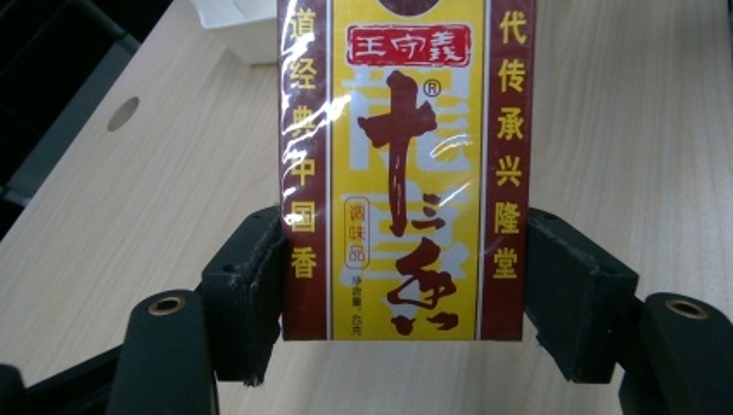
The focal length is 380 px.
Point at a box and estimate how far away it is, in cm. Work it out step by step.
Pixel: (405, 73)
Edges: (280, 170), (528, 170)
Size in pixels = 528 − 280 = 248 px
True size ≈ 5.6 cm
Depth = focal length × true size ÷ size in pixels = 380 × 5.6 ÷ 248 = 8.6 cm
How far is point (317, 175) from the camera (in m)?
0.08
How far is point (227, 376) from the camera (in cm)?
6.9
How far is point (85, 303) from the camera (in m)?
0.29
